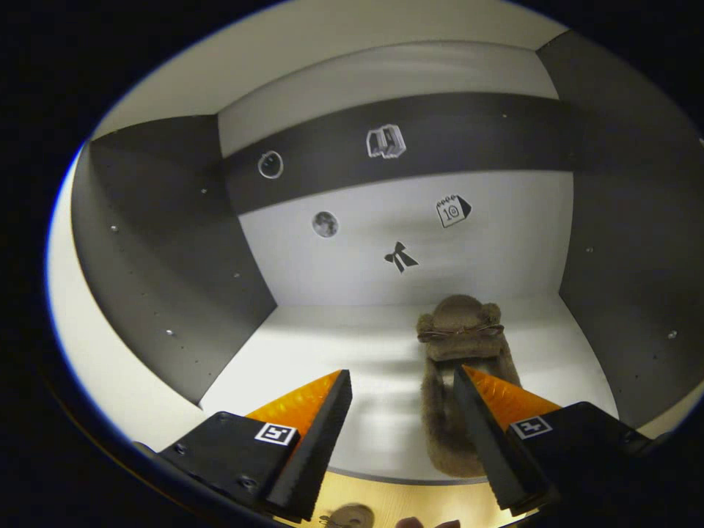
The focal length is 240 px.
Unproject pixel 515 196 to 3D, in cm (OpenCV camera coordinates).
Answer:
(19.6, -9.8, 22.7)

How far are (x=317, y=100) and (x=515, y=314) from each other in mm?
431

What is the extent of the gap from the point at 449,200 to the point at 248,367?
37.9 centimetres

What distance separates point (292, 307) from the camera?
433 millimetres

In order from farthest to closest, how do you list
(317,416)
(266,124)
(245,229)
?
(245,229), (266,124), (317,416)

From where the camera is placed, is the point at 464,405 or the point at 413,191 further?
the point at 413,191

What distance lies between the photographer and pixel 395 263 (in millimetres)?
328

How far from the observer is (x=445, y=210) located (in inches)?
10.61

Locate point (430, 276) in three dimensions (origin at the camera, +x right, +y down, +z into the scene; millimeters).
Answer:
(110, 21, 320)

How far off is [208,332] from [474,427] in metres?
0.346

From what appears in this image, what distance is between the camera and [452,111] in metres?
0.205

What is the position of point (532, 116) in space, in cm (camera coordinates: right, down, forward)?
(20.3, -21.1, 16.5)

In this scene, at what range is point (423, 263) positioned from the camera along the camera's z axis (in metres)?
0.314

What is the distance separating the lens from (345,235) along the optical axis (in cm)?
33.2

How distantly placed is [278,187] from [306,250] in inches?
4.73

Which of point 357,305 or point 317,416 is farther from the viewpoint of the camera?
point 357,305

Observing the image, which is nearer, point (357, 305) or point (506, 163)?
point (506, 163)

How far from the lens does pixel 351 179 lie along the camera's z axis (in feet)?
0.951

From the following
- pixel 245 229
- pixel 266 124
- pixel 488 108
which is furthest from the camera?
pixel 245 229

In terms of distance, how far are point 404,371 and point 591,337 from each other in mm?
231

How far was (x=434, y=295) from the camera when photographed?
1.089ft

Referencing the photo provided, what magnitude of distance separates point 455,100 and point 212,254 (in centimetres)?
41.0

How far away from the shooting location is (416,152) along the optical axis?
24.8 centimetres
